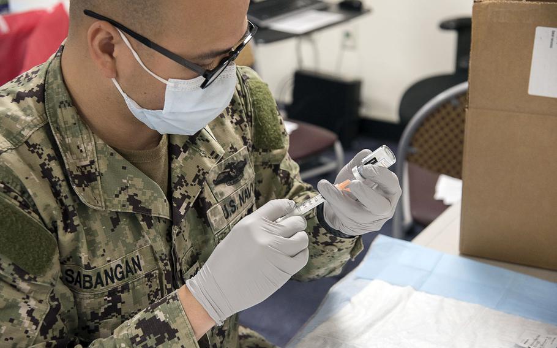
How big is the black eyeglasses along its longest side? Report lengths in cm. Just the number. Answer: 15.3
Looking at the picture, what's the actual width of the mask ear loop at pixel (140, 60)? Report lengths in cm. Just the number. Answer: 0.4
How far back from the lens is the black eyeglasses? Report lengths in cm. Just the number. Answer: 84.2
i need the depth for the mask ear loop at pixel (140, 60)
Report lengths in cm. Just the number. Answer: 84.1
How far does the blue surgical face mask lie from the point of view of this shot? Report lengths in cm. Just the number. Answer: 87.1
